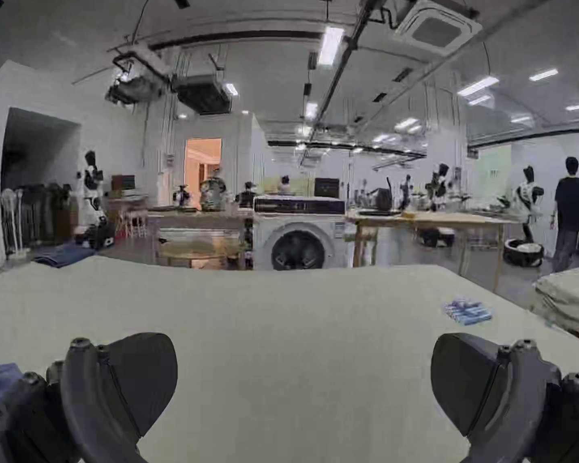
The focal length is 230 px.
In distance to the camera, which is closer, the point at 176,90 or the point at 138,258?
the point at 138,258

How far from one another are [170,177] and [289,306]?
6.588m

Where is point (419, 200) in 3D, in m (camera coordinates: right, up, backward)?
(3.835, 0.891, -6.029)

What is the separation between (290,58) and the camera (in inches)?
229.36

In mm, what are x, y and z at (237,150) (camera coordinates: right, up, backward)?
(-1470, 2250, -6090)

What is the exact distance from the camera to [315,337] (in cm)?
49.4

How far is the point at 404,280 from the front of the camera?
809 millimetres

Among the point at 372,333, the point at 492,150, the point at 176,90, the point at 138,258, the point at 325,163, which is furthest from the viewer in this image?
the point at 325,163

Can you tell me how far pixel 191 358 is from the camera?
0.398m

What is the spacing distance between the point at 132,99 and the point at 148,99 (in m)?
0.479

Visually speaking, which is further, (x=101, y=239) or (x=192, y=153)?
(x=192, y=153)

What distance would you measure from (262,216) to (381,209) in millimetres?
1123

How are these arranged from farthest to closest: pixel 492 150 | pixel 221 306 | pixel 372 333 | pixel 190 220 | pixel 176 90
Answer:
1. pixel 176 90
2. pixel 492 150
3. pixel 190 220
4. pixel 221 306
5. pixel 372 333

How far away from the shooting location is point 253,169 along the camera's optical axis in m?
6.719

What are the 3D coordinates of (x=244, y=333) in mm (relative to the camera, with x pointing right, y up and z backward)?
(-107, -240, -506)

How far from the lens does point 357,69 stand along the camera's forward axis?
6.042 metres

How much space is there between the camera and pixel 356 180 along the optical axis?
26.739 ft

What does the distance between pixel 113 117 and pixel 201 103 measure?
7.629 feet

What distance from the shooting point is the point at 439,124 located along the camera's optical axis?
16.820 feet

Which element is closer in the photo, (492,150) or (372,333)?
(372,333)

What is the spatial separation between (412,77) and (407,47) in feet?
6.010

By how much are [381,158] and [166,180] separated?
7396 millimetres

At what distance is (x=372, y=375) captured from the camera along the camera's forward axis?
0.360 meters
